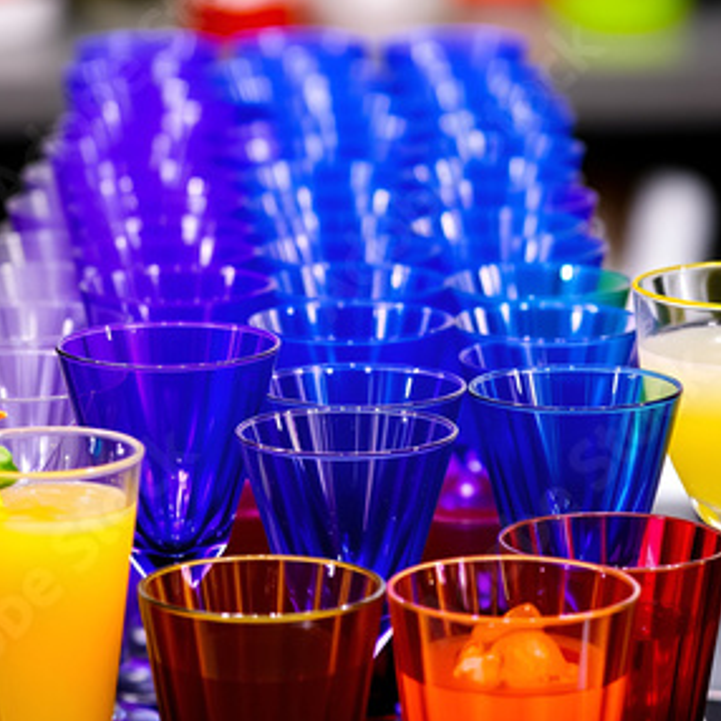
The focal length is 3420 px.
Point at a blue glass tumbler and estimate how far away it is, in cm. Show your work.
Location: (573, 437)
Opposite edges: (477, 442), (671, 429)
Span in the image = √((671 − 477)² + (442 − 429)²) = 194 px
True span ≈ 6.2 cm
Depth = focal length × true span / span in the image = 3420 × 6.2 / 194 = 109.3 cm
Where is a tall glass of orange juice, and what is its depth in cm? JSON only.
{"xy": [51, 659], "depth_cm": 101.7}
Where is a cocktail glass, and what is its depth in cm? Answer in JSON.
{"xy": [175, 475], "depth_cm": 111.0}
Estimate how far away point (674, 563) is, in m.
1.077
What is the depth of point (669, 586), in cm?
105.0
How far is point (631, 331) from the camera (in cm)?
119.6
